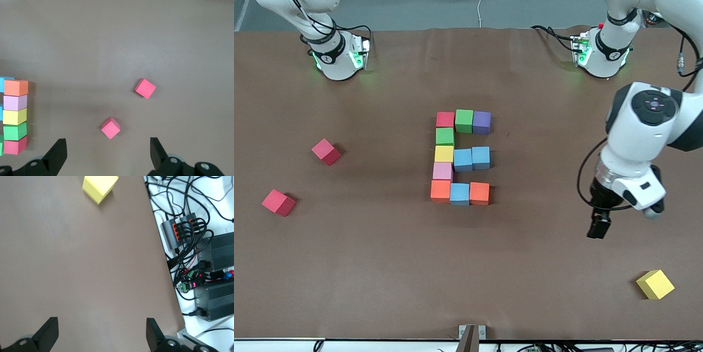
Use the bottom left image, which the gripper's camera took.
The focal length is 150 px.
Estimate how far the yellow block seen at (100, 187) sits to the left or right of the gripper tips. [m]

Left 0.018 metres.

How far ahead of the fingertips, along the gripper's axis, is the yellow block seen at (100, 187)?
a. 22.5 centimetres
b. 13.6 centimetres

a.

